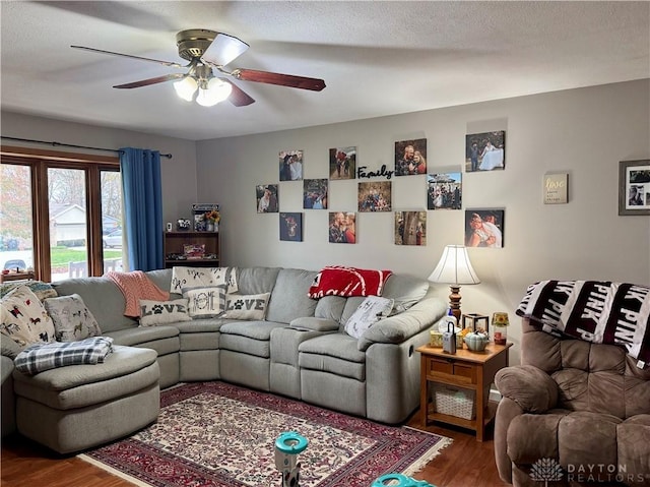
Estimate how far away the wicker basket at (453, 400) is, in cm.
345.5
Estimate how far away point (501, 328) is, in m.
3.725
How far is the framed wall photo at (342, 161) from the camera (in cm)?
483.2
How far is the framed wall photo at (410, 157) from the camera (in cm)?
441.8
